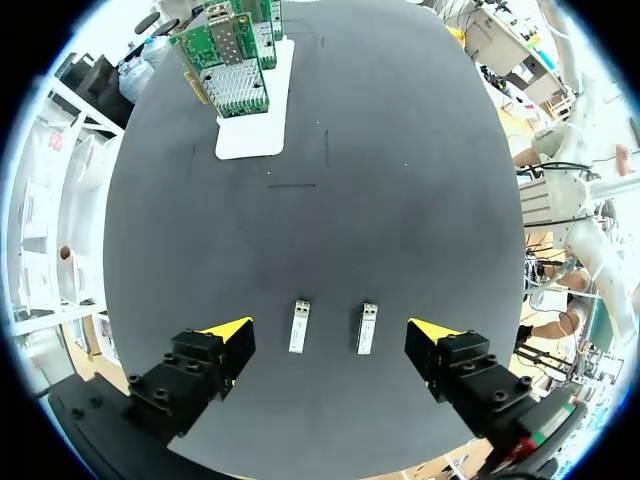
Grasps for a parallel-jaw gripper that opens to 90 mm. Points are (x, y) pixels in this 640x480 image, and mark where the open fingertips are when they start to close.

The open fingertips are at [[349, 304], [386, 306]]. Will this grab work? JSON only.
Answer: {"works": true}

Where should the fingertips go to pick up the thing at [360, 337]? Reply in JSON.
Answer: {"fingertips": [[348, 328], [381, 328]]}

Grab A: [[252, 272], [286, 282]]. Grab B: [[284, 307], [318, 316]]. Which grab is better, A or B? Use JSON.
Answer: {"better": "B", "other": "misses"}

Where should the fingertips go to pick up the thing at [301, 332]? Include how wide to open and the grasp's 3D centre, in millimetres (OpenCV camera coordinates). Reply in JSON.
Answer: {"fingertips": [[282, 324], [316, 330]], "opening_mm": 35, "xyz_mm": [-31, 84, 202]}

